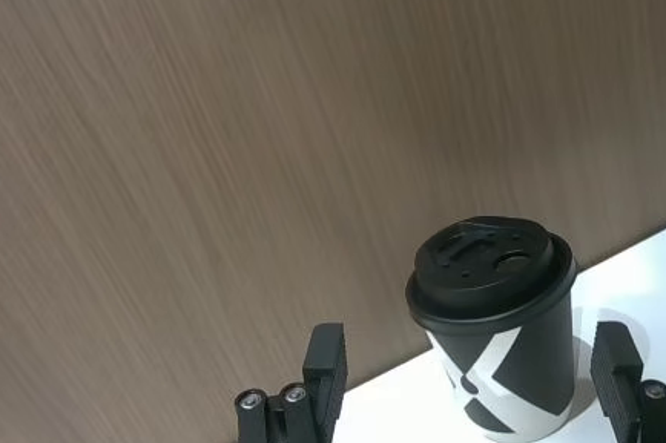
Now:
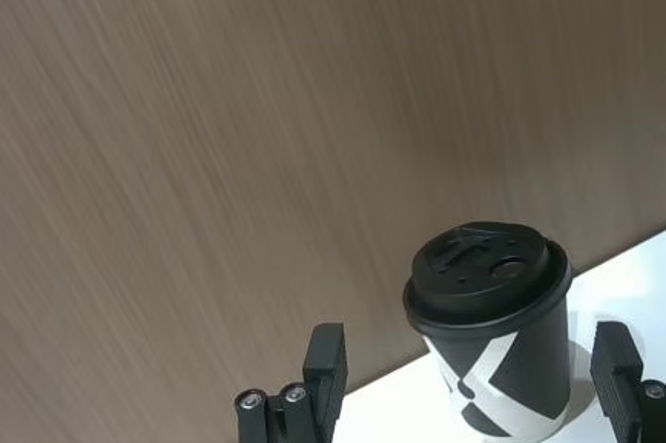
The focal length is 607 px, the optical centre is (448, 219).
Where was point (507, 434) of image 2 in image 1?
[510, 430]
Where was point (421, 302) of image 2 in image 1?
[424, 297]
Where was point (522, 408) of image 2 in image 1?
[525, 404]
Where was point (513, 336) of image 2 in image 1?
[516, 332]
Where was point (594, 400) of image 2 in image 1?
[596, 399]
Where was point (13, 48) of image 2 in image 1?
[13, 40]
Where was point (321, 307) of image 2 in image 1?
[324, 302]
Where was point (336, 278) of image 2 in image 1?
[339, 272]
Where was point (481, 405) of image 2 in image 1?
[484, 401]
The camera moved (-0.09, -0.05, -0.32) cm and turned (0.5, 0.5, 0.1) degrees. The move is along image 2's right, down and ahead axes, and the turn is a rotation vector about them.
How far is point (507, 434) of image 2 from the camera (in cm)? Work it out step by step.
In image 1: (510, 430)
Lens distortion: small
Corrected for the turn = (510, 430) rotated by (-0.5, -0.5, -0.1) degrees = (505, 436)
Parallax in x = 505 - 507 = -2 px, too small to triangulate
Depth ≈ 32.9 cm
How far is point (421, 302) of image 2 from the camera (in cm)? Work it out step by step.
In image 1: (424, 297)
Lens distortion: small
Corrected for the turn = (424, 297) rotated by (-0.5, -0.5, -0.1) degrees = (419, 302)
Parallax in x = 419 - 421 = -2 px, too small to triangulate
Depth ≈ 30.6 cm
